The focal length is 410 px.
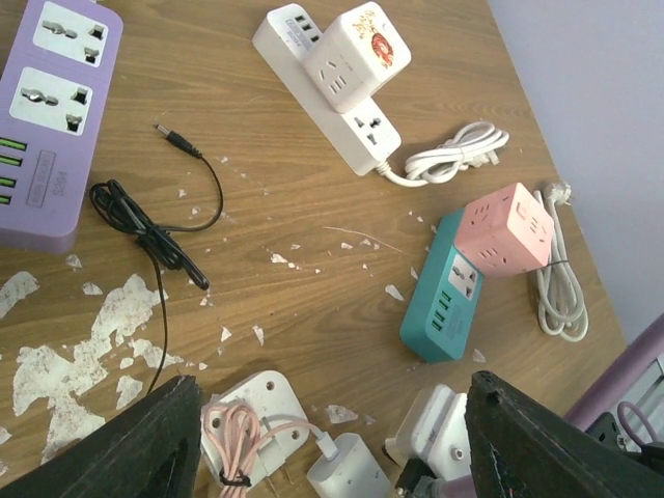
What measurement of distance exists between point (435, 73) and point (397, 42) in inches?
8.41

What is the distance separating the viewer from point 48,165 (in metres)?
0.214

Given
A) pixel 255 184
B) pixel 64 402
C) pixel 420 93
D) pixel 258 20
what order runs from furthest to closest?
pixel 420 93 > pixel 258 20 > pixel 255 184 > pixel 64 402

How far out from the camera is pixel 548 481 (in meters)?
0.061

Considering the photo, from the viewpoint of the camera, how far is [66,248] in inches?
9.06

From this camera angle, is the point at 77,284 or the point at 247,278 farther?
the point at 247,278

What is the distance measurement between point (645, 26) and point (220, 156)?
627 mm

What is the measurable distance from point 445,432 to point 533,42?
712 millimetres

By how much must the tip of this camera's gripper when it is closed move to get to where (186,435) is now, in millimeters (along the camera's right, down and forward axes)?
(-32, 5, -9)

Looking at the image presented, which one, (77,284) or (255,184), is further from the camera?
(255,184)

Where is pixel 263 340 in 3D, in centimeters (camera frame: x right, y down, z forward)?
(-4.7, 6.1, 28.6)

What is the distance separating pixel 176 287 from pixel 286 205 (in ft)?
0.361

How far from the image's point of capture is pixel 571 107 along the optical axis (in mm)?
646

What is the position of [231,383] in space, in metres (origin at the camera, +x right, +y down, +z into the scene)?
(-0.064, 0.085, 0.265)

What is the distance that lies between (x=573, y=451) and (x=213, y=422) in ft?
0.729

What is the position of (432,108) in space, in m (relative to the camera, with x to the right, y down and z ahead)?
(0.121, -0.173, 0.484)

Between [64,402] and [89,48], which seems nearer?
[64,402]

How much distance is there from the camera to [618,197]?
0.616m

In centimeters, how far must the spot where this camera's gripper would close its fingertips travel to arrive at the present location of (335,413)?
22.2

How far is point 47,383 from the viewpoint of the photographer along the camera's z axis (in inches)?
8.37

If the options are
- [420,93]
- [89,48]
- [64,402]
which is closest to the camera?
[64,402]

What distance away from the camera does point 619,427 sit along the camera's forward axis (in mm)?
507

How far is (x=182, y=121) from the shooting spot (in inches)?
11.77

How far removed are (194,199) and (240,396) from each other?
13.8 cm

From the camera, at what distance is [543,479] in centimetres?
6.2

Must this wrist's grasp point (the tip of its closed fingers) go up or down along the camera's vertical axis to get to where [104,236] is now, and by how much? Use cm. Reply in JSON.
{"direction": "up", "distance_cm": 4.5}

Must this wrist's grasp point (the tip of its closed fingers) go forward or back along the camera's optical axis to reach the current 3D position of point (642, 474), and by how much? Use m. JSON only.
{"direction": "back", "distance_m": 0.041}
